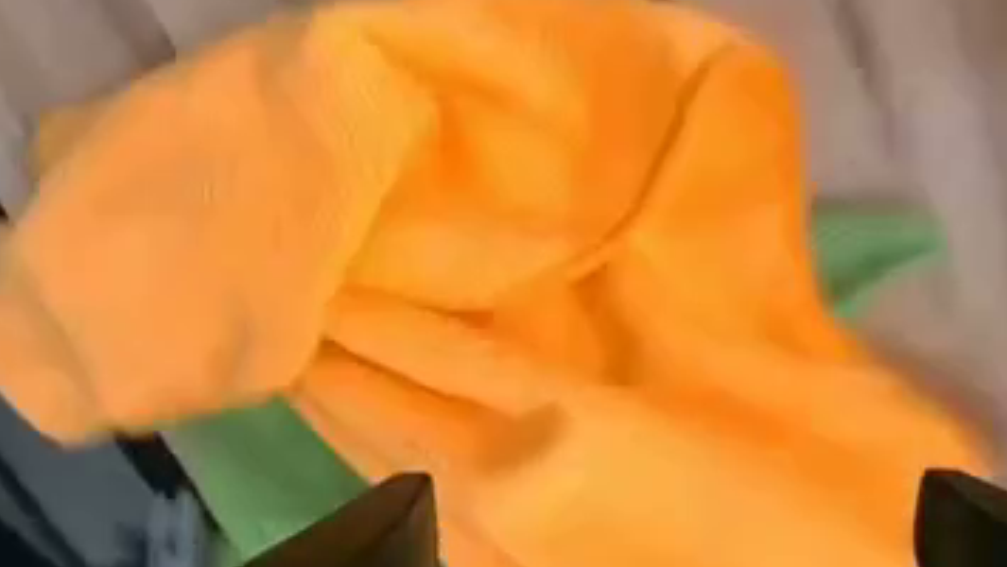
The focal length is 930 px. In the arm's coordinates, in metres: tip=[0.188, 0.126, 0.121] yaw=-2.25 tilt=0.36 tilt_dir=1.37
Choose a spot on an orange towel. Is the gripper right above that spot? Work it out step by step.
Orange towel: at (526, 327)
Where the gripper would land: (821, 168)
Error right in the picture ≈ -0.059 m
Error up in the picture ≈ -0.032 m
Picture right, in the arm's axes = (cos(yaw), sin(yaw)) = (cos(-2.25), sin(-2.25)) = (-0.628, -0.778)
Picture up, in the arm's axes = (-sin(yaw), cos(yaw)) = (0.778, -0.628)
Move = error right · picture right + error up · picture up = -0.059 · (-0.628, -0.778) + (-0.032) · (0.778, -0.628) = (0.012, 0.066) m
Goal = tip + move = (0.188, 0.126) + (0.012, 0.066) = (0.200, 0.192) m
Length of the move = √(0.012² + 0.066²) = 0.067 m
Lined up (within 0.02 m)? 0.067 ≥ 0.02, so no
